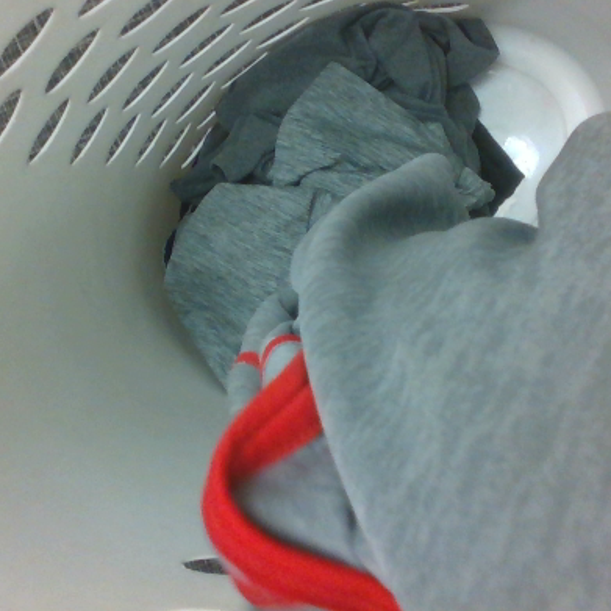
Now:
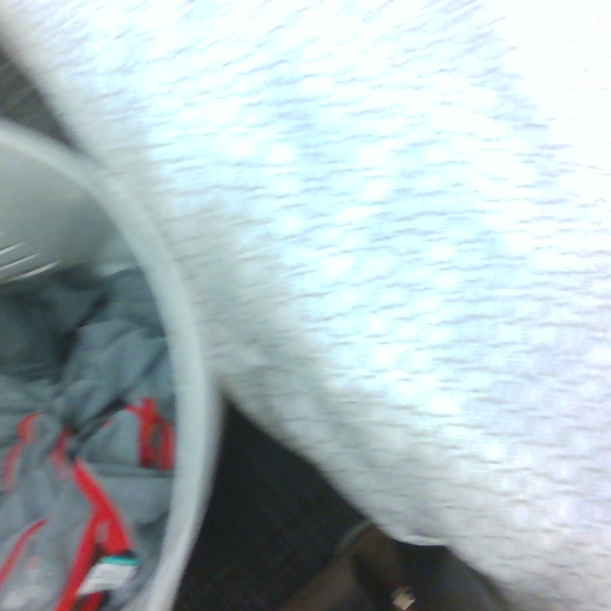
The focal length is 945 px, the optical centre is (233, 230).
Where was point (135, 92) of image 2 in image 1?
out of view
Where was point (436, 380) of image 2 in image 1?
out of view
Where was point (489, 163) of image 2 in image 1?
out of view
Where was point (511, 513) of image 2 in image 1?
out of view
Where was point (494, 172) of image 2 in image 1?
out of view
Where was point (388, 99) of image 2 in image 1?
out of view
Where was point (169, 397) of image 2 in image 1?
hidden
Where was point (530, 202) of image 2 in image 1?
out of view
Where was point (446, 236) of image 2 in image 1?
out of view
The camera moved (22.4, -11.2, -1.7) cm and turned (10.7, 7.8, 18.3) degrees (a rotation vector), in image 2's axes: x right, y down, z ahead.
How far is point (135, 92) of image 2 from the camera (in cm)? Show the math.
Match in image 1: out of view, so can't triangulate
Depth by eye ≈ 55.5 cm
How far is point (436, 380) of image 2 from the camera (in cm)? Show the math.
Match in image 1: out of view, so can't triangulate
Depth by eye ≈ 49.8 cm
